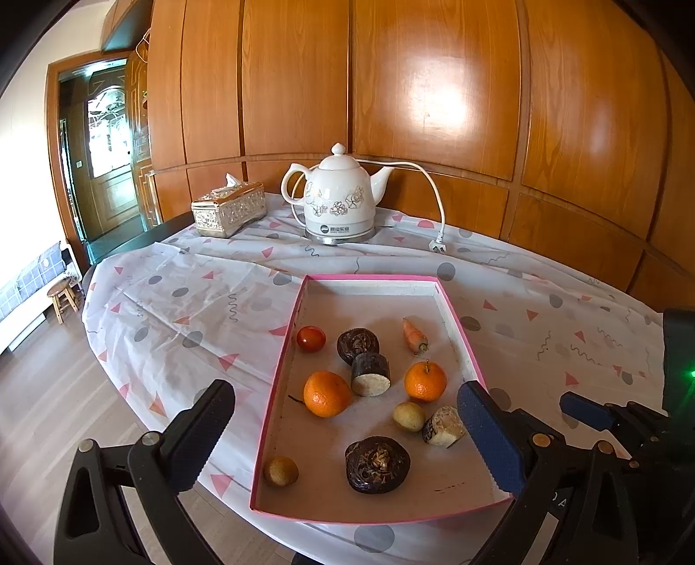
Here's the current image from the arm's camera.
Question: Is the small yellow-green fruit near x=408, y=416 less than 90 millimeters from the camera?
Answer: No

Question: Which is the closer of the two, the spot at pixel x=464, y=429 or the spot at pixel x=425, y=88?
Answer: spot at pixel x=464, y=429

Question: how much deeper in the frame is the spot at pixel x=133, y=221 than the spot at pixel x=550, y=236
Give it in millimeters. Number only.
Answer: 2342

